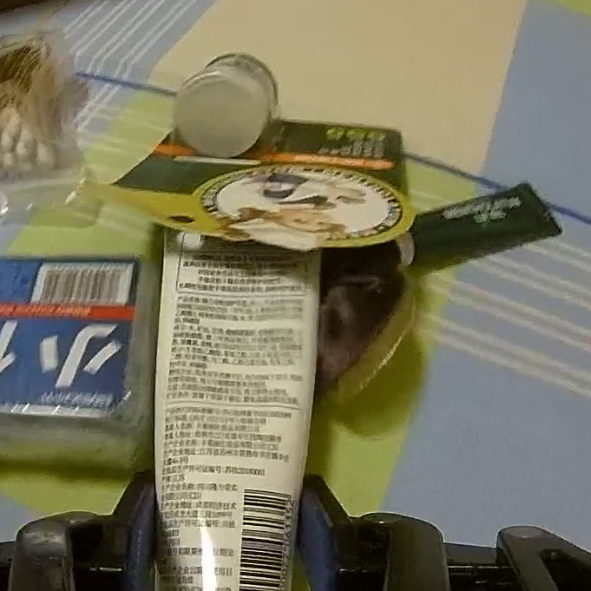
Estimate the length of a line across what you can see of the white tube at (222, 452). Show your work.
Real size ~ 3.2 cm
Opposite edges: (154, 449), (306, 457)
Size in pixels = sqrt((306 - 154)**2 + (457 - 449)**2) = 152 px
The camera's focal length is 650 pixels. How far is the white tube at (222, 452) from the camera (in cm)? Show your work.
Depth = focal length * real size / size in pixels = 650 * 3.2 / 152 = 13.7 cm
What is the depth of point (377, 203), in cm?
18.2
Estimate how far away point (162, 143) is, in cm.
23.7
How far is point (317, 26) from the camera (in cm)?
28.7
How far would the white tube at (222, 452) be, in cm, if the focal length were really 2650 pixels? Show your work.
Depth = focal length * real size / size in pixels = 2650 * 3.2 / 152 = 55.8 cm
